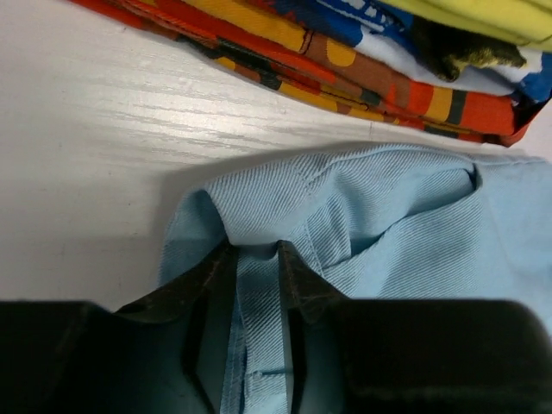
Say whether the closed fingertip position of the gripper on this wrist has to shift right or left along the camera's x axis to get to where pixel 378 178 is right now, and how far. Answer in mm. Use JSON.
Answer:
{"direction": "right", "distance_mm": 59}

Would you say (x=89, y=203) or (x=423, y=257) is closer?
(x=89, y=203)

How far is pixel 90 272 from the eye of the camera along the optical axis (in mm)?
127

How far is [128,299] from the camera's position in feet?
0.45

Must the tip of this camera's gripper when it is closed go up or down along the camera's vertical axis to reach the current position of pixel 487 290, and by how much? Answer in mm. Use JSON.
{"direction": "down", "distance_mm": 30}

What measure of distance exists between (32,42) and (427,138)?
204 mm

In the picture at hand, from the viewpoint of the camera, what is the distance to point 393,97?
15.6cm

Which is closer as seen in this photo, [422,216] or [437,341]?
[437,341]

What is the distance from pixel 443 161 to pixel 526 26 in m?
0.08

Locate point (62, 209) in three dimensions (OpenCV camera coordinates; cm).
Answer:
(-7.3, 0.0, 11.8)

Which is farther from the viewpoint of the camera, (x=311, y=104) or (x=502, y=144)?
(x=502, y=144)

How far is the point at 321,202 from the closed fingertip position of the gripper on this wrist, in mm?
36

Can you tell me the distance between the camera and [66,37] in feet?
0.35

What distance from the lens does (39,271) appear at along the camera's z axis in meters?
0.12

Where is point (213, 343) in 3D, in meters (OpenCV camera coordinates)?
(-0.016, 0.038, 0.096)

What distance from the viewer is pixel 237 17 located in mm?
102

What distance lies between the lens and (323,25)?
4.43 inches

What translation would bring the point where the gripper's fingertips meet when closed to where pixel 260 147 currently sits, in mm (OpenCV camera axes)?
(1, -45, 3)

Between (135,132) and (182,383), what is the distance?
9.2 cm

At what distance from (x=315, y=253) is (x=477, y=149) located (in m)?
0.17

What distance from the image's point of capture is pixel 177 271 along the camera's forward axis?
137 millimetres

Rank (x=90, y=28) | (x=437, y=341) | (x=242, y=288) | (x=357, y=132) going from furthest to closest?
(x=357, y=132) > (x=242, y=288) > (x=90, y=28) > (x=437, y=341)

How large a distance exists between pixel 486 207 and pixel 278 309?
13.9cm

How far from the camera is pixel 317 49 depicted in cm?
12.2

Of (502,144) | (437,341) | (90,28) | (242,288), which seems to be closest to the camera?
(437,341)

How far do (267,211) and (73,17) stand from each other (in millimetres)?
93

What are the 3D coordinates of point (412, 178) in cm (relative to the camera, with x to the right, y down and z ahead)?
(7.6, -1.7, 17.9)
